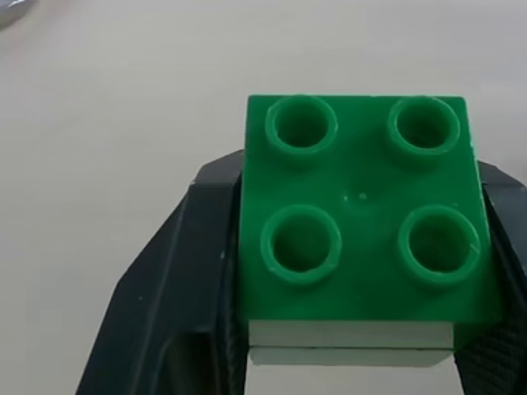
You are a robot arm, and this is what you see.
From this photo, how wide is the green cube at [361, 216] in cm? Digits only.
3.3

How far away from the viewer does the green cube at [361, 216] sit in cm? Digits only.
7.1

